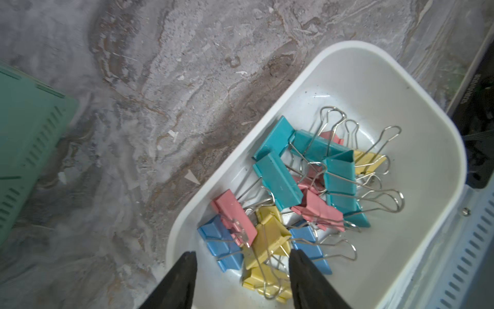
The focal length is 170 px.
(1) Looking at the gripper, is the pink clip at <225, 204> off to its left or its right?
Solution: left
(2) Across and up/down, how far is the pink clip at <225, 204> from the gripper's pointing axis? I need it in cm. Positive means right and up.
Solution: (-1.6, -2.4)
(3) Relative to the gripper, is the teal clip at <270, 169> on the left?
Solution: no
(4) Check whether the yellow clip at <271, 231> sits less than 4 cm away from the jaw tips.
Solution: no
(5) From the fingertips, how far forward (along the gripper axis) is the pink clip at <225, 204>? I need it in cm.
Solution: 6.7
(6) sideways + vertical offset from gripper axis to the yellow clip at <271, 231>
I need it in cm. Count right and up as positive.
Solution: (2.9, -5.1)
